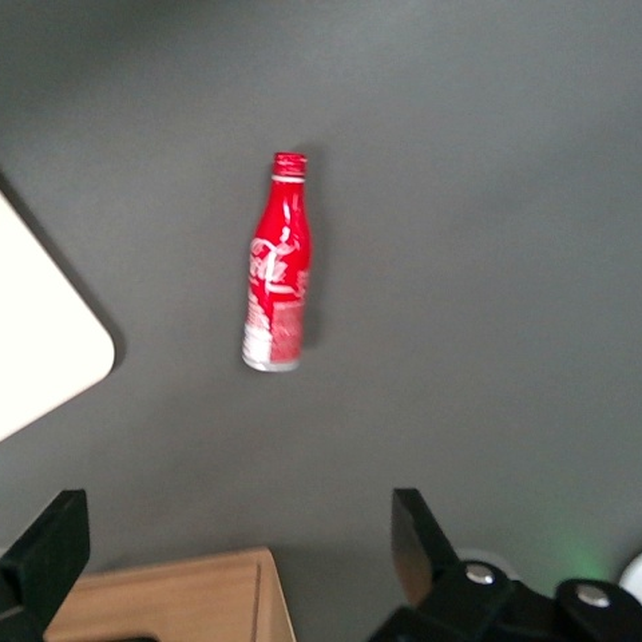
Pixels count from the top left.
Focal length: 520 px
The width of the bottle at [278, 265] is 0.05 m.
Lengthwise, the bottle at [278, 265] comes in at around 0.19 m.
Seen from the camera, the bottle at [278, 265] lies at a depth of 0.43 m.
